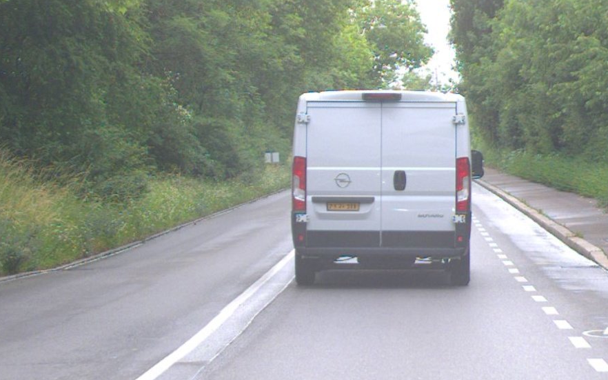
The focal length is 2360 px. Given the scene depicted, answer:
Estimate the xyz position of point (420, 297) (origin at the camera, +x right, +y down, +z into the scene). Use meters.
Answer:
(1.17, 1.08, 23.83)

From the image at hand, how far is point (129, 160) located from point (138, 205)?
3262 millimetres

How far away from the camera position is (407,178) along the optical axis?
84.6 ft

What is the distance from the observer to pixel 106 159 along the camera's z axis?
47.6 metres

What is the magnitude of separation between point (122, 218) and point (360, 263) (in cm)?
1304

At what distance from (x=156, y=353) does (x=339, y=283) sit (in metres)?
8.59

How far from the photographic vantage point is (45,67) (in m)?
50.9

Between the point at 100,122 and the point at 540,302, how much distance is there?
91.0 ft

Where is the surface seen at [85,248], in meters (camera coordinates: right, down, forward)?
(-3.28, 0.88, 35.79)

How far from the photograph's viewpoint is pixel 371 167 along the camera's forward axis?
84.6 ft

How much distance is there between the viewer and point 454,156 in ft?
84.5

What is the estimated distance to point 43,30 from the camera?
49.0 meters

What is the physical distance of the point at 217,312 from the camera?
22085mm

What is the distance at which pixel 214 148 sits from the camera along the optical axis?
69.7m

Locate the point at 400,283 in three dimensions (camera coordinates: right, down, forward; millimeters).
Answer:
(1082, 1031, 26400)

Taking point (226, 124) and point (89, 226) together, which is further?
point (226, 124)

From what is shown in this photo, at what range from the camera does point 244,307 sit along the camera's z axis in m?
22.7

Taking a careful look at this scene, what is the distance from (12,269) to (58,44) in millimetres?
18251

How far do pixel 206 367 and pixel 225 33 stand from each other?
159 ft
